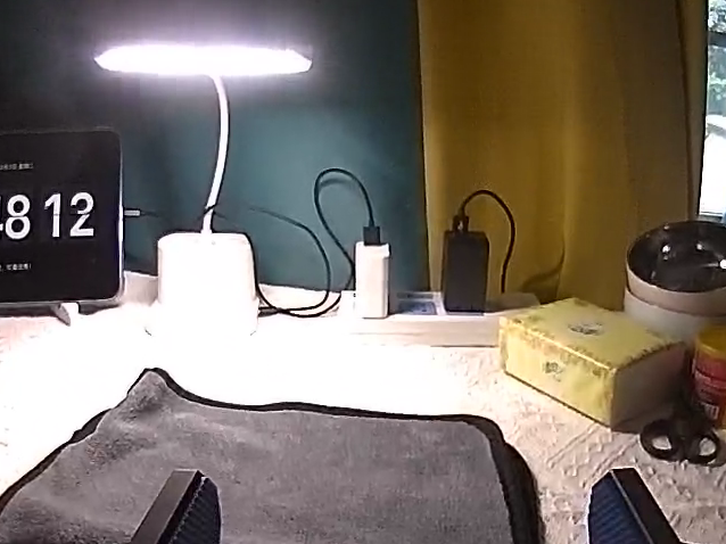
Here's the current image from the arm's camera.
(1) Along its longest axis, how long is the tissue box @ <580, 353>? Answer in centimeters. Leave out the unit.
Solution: 14.9
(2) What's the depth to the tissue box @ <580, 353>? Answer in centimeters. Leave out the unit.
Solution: 50.3
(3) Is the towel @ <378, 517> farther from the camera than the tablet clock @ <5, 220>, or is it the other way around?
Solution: tablet clock
